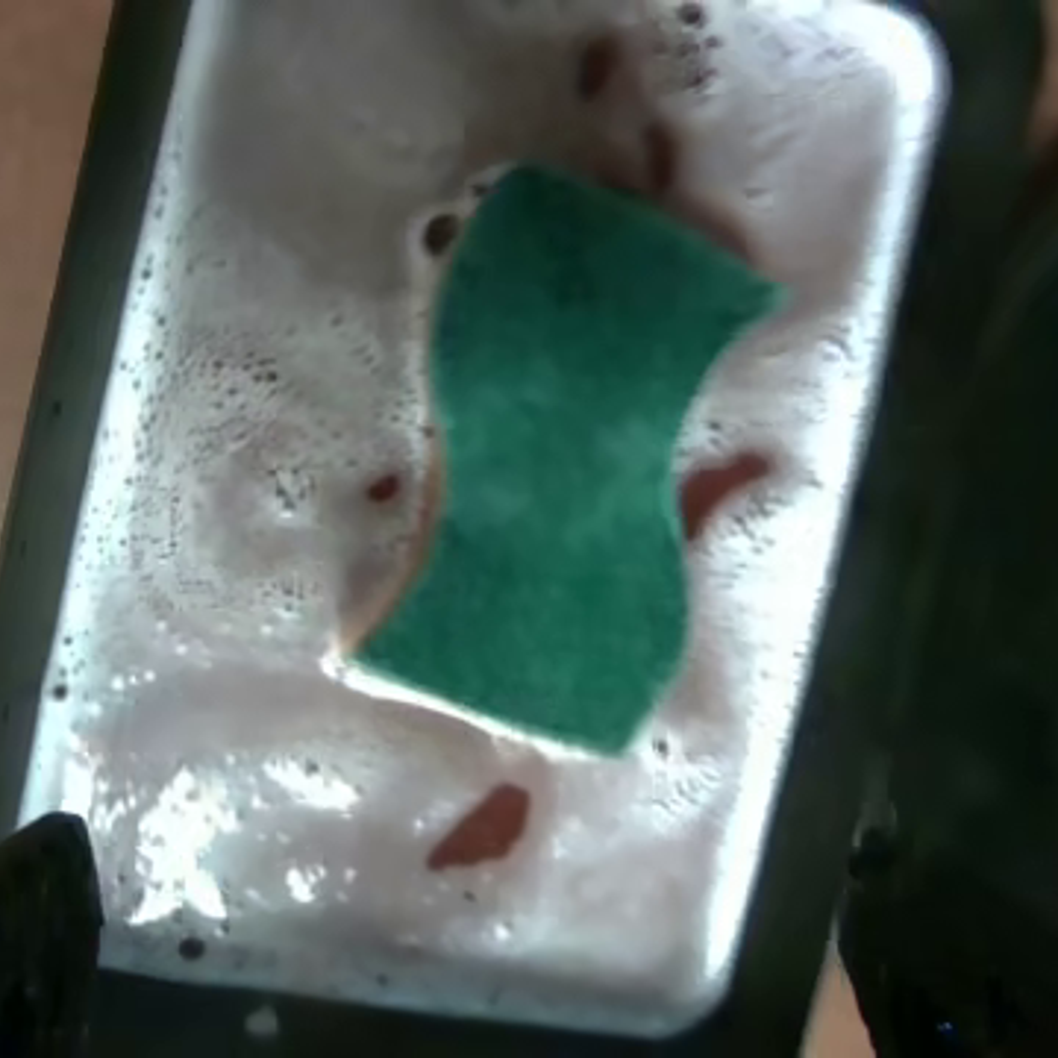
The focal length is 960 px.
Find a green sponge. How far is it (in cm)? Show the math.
Location: (598, 304)
Edges: (495, 719), (634, 202)
Apparent span = √((634 − 495)² + (719 − 202)²) = 535 px
True span ≈ 11.3 cm
Distance = focal length × true span ÷ apparent span = 960 × 11.3 ÷ 535 = 20.3 cm
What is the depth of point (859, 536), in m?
0.23
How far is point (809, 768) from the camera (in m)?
0.23
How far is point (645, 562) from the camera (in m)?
0.21
